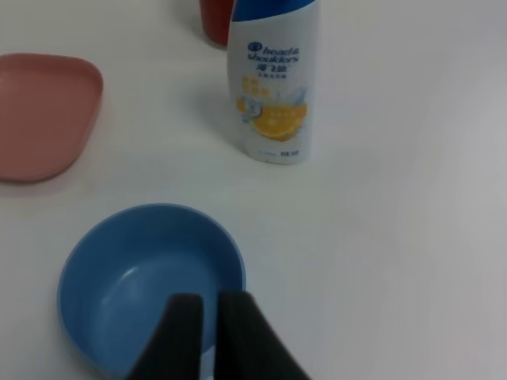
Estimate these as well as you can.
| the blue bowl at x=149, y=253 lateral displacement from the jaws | 2.6 cm left |
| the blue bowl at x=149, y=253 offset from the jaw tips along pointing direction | 26.4 cm |
